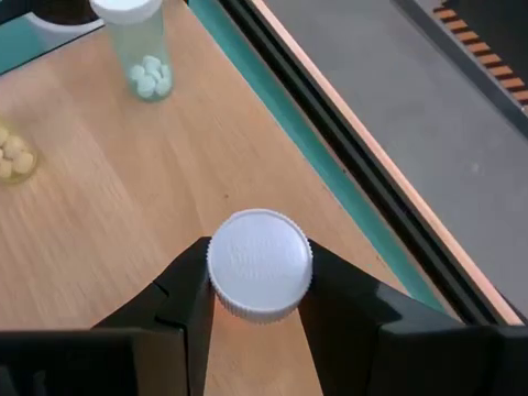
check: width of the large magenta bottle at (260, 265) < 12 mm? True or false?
False.

